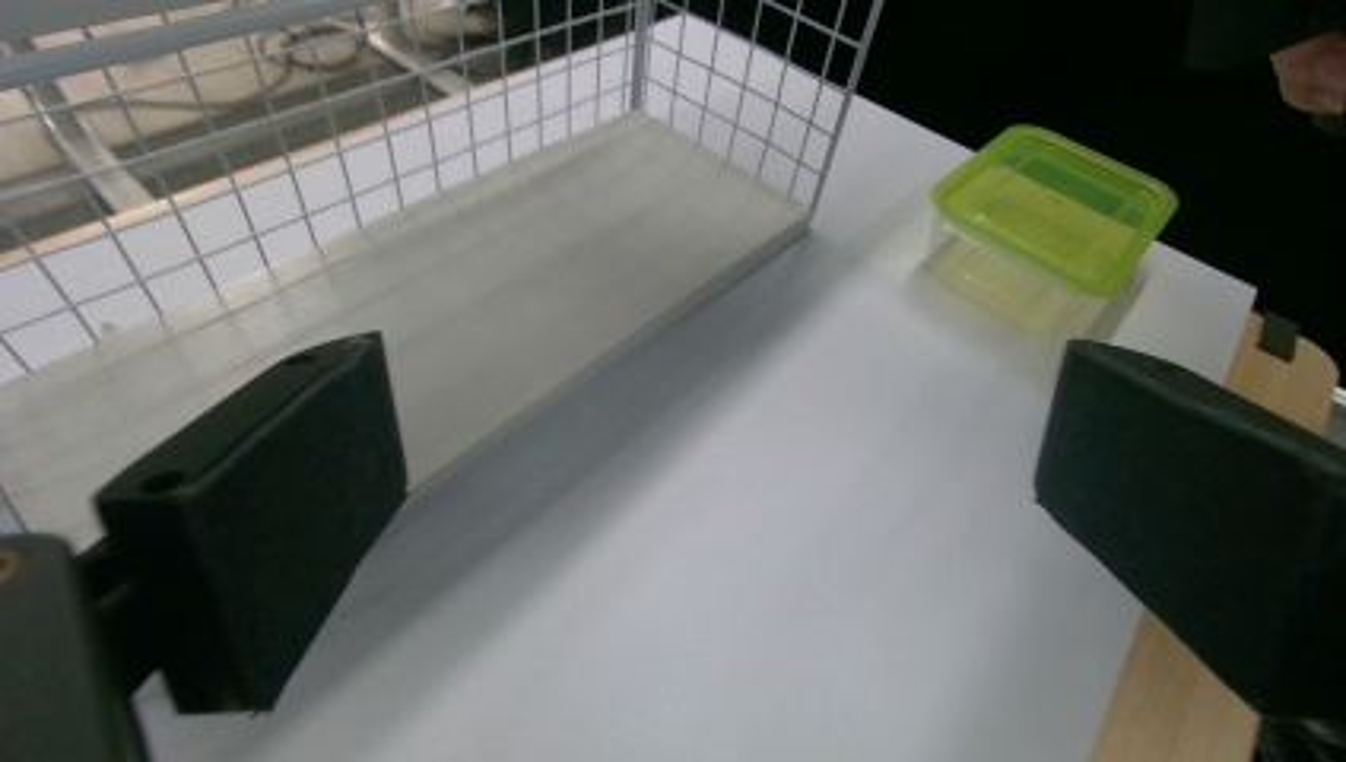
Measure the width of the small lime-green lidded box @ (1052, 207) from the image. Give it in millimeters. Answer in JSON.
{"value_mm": 110}
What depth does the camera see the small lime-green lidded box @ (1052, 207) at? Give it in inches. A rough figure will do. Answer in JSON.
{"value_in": 17}
